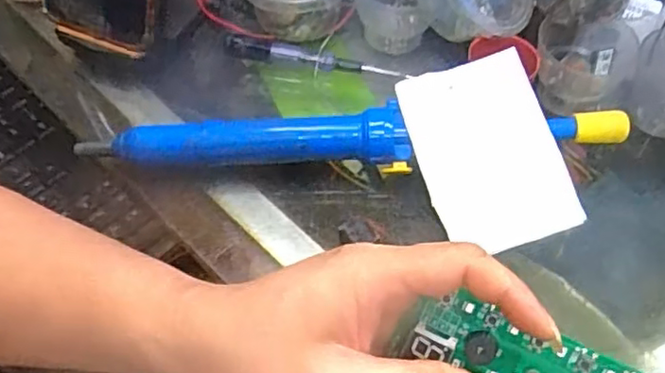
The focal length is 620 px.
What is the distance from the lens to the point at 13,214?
0.340 m

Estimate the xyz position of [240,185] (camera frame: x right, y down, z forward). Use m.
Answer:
(-0.055, 0.000, 0.391)

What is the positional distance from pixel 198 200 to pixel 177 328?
0.406ft

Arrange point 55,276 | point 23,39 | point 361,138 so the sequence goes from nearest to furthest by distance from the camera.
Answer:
point 55,276, point 361,138, point 23,39

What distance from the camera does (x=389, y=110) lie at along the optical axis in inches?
14.90

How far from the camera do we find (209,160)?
0.385m

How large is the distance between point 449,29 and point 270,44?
0.123 meters

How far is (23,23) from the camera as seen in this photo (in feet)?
1.597

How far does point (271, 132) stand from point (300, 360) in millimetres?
169

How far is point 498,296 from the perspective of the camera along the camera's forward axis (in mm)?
248

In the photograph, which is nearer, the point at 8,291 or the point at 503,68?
the point at 8,291

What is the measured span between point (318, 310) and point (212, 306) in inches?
1.98

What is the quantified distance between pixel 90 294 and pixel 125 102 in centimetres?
18.1

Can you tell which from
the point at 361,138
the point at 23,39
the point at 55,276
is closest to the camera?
the point at 55,276

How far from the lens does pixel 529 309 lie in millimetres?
245

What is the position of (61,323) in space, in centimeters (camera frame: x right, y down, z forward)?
(-12.1, 6.3, 29.3)

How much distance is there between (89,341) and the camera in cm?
28.9

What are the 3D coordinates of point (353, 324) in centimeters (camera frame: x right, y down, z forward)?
(0.9, 5.6, 24.8)

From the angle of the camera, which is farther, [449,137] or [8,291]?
[449,137]

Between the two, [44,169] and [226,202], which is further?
[44,169]

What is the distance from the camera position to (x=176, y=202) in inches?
14.97

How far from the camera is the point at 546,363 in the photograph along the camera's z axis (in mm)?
262

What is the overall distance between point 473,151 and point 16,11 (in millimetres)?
352
